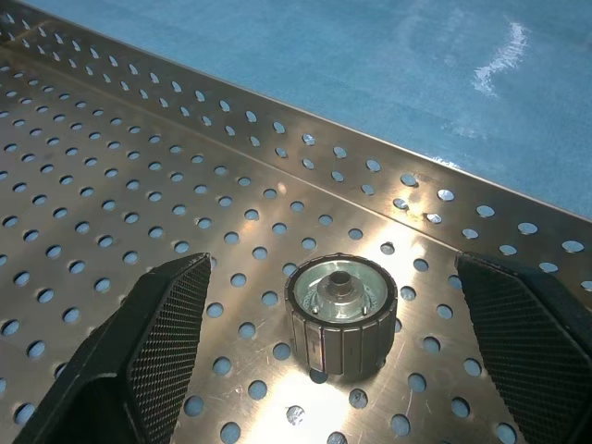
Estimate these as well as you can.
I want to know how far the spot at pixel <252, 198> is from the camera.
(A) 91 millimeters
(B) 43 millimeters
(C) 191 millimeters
(C)
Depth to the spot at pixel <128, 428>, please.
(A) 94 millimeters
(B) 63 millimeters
(B)
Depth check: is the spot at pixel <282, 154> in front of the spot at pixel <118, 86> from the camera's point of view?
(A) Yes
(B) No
(A)
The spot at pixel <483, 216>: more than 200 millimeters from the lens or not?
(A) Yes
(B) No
(B)
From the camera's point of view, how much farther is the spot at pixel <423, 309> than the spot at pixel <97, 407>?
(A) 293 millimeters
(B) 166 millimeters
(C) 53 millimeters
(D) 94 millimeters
(D)
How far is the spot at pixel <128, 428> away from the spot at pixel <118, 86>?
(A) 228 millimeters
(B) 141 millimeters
(A)
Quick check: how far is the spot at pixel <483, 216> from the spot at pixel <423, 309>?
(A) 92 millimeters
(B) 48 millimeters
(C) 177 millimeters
(B)
